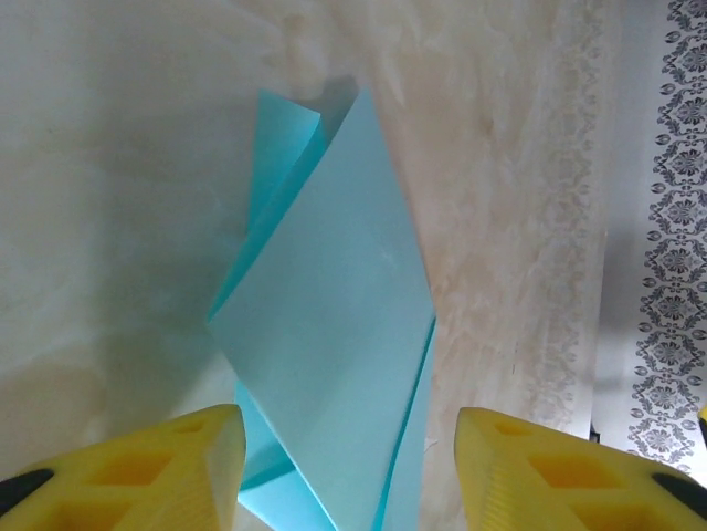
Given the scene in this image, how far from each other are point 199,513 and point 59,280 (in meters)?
0.046

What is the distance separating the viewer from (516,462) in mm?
68

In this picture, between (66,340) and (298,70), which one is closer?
(66,340)

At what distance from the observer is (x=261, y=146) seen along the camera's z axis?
4.21 inches

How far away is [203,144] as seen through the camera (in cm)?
9.5

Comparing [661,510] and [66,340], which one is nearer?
[661,510]

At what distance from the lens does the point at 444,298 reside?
0.193 metres

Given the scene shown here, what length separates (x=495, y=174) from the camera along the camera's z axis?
22.6cm

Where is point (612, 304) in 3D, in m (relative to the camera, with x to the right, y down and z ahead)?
(0.361, 0.048, 0.583)

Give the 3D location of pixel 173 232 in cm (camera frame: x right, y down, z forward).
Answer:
(-3.6, -0.8, 9.1)

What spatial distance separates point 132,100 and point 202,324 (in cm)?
4.8

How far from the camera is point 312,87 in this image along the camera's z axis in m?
0.119

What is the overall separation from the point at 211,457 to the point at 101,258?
1.63 inches

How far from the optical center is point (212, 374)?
10.2 cm

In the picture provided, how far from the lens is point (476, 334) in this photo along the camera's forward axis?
22.6 centimetres

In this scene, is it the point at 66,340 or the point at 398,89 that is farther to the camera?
the point at 398,89

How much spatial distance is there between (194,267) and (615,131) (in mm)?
631

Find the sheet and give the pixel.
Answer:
(333, 364)
